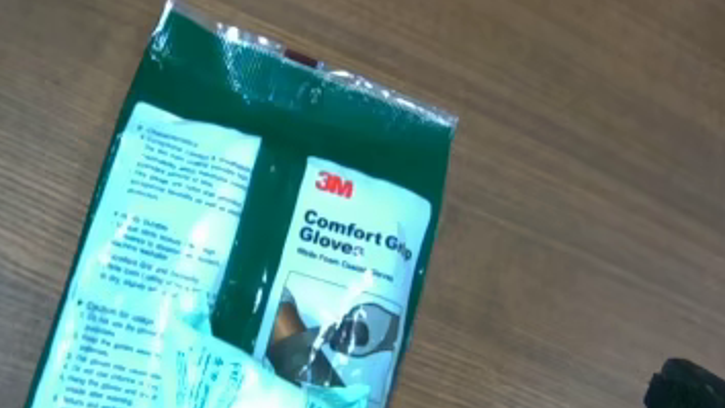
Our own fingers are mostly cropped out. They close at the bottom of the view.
**Question:** whats the distance gripper tips -> the green glove package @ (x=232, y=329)
A) 9.6 inches B) 6.1 inches C) 3.8 inches D) 15.1 inches
**Answer:** B) 6.1 inches

